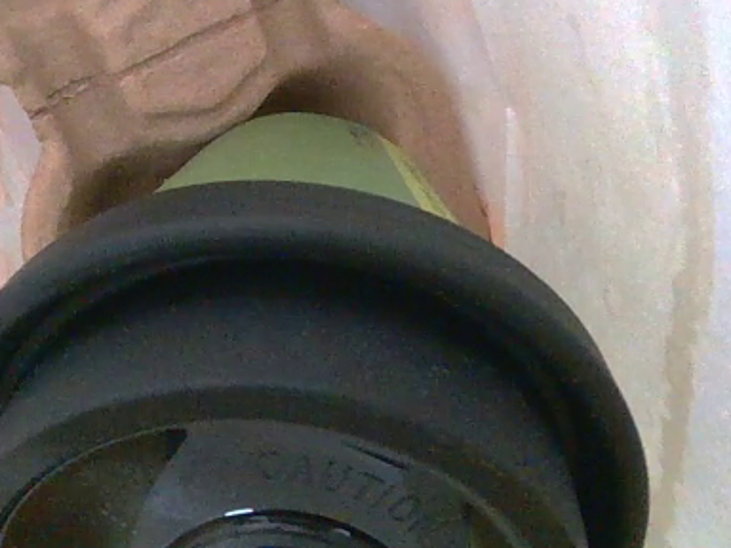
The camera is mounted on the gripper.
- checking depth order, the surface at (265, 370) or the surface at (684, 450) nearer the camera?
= surface at (265, 370)
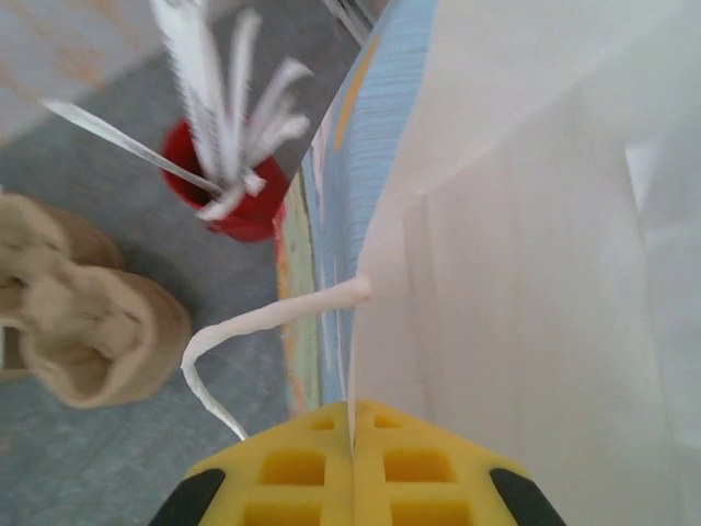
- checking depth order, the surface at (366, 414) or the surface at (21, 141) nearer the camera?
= surface at (366, 414)
